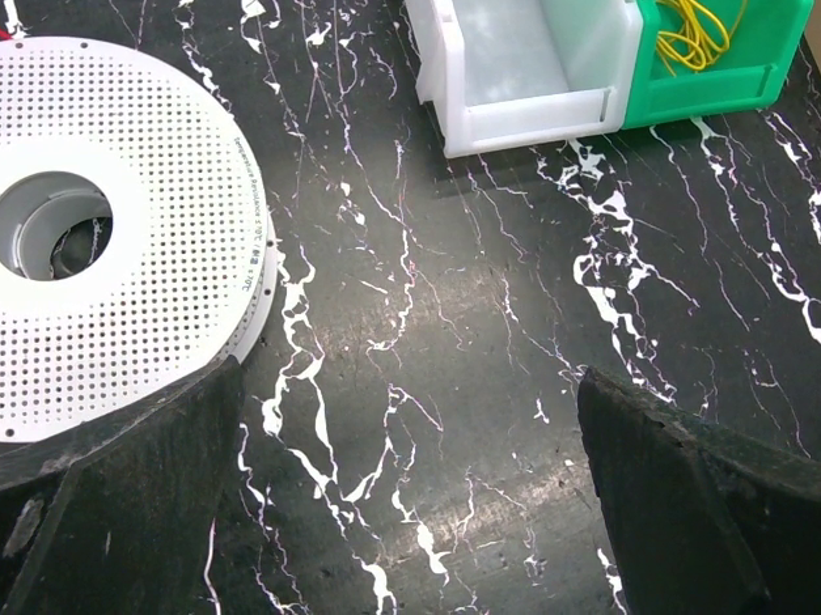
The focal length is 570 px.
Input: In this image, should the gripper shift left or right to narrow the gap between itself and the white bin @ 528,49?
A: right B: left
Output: A
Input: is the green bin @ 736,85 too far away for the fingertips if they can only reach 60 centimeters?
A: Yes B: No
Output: B
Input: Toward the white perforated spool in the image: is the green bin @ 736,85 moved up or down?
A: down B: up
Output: A
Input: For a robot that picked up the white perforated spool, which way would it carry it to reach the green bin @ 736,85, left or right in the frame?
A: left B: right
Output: B
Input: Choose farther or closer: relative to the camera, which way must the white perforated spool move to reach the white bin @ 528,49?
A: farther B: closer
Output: A
